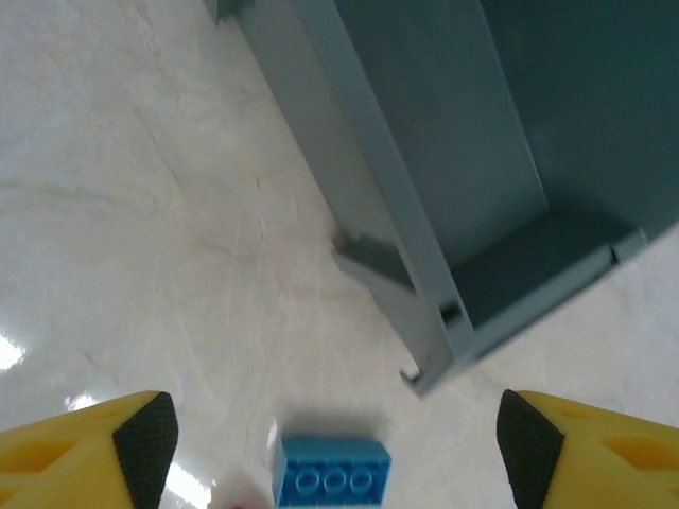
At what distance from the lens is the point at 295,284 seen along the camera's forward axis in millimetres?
232

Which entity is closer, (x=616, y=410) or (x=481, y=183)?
(x=481, y=183)

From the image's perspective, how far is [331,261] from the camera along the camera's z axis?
0.24m

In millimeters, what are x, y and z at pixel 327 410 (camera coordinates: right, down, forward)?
(-4, 93, 250)

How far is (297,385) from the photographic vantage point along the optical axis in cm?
24.2

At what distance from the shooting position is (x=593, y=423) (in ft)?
0.23

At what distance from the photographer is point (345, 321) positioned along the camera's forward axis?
0.800ft

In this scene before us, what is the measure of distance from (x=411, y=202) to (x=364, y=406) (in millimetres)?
176

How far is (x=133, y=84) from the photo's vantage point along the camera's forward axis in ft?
0.64

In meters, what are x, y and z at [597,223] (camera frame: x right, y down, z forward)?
(0.149, -0.018, 0.233)

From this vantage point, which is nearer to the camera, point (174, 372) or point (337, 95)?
point (337, 95)

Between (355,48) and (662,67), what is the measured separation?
0.448ft

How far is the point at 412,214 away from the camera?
4.66 inches

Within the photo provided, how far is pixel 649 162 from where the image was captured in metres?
0.19

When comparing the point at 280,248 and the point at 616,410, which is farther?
the point at 616,410

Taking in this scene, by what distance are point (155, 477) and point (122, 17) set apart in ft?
0.65

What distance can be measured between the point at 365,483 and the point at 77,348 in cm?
17.3

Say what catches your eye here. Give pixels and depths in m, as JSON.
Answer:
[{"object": "blue brick", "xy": [332, 472], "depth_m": 0.231}]
